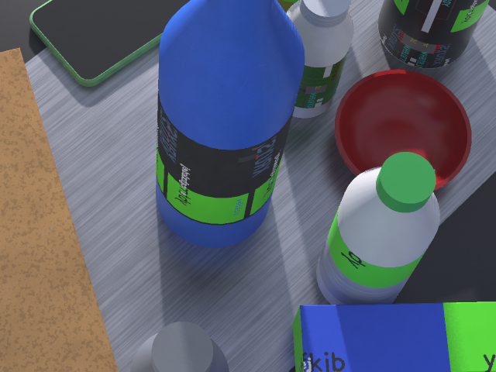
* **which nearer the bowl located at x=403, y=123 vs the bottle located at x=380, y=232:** The bottle.
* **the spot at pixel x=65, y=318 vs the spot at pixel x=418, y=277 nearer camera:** The spot at pixel x=65, y=318.
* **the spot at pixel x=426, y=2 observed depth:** 76.3 cm.
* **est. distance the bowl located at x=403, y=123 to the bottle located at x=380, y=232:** 18.0 cm.
